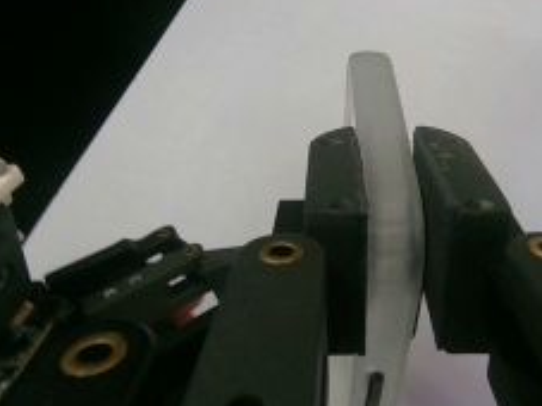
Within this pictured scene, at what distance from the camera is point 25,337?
191mm

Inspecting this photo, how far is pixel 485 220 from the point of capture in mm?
74

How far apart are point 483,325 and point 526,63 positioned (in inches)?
8.38

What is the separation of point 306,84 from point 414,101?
0.290ft

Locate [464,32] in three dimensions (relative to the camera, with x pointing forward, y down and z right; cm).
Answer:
(27.9, -9.7, 11.0)

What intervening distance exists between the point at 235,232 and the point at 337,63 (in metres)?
0.129

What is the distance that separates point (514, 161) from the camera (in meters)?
0.232

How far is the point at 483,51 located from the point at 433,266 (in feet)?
0.733

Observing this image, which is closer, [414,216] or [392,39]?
[414,216]

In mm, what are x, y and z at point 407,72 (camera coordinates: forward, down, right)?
(296, -77, 80)

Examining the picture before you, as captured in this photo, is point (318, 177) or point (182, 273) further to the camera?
point (182, 273)

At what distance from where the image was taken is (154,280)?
0.669ft

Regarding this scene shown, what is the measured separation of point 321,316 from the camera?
0.209 feet

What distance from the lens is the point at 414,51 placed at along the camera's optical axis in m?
0.299

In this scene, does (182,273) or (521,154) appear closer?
(182,273)

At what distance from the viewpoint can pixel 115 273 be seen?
0.213m

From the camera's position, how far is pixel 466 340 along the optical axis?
81mm
